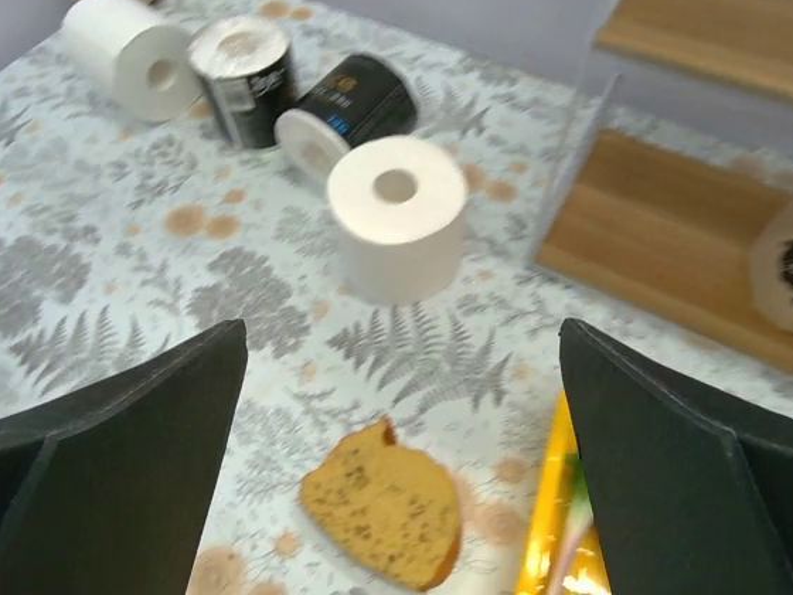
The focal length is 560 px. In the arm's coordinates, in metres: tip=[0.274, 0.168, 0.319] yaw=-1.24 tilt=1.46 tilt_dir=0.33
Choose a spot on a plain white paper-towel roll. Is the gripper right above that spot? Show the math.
Plain white paper-towel roll: at (398, 190)
Spot straight below the gripper: (426, 513)
Error right in the picture: about -0.017 m
Error up in the picture: about 0.234 m
Picture right, in the arm's axes = (cos(yaw), sin(yaw)) = (cos(-1.24), sin(-1.24)) = (0.325, -0.946)
Picture up, in the arm's axes = (-sin(yaw), cos(yaw)) = (0.946, 0.325)
Move = error right * picture right + error up * picture up = -0.017 * (0.325, -0.946) + 0.234 * (0.946, 0.325) = (0.216, 0.092) m
Goal = tip + move = (0.274, 0.168) + (0.216, 0.092) = (0.490, 0.260) m
Distance to move = sqrt(0.216^2 + 0.092^2) = 0.235 m
Lined up (within 0.02 m)? 0.235 >= 0.02, so no
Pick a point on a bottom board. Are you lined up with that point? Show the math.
Bottom board: at (656, 227)
Spot straight below the gripper: (426, 513)
Error right in the picture: about 0.220 m
Error up in the picture: about 0.248 m
Picture right, in the arm's axes = (cos(yaw), sin(yaw)) = (cos(-1.24), sin(-1.24)) = (0.325, -0.946)
Picture up, in the arm's axes = (-sin(yaw), cos(yaw)) = (0.946, 0.325)
Move = error right * picture right + error up * picture up = 0.220 * (0.325, -0.946) + 0.248 * (0.946, 0.325) = (0.306, -0.128) m
Goal = tip + move = (0.274, 0.168) + (0.306, -0.128) = (0.580, 0.040) m
Distance to move = sqrt(0.306^2 + (-0.128)^2) = 0.332 m
Lined up (within 0.02 m)? 0.332 >= 0.02, so no
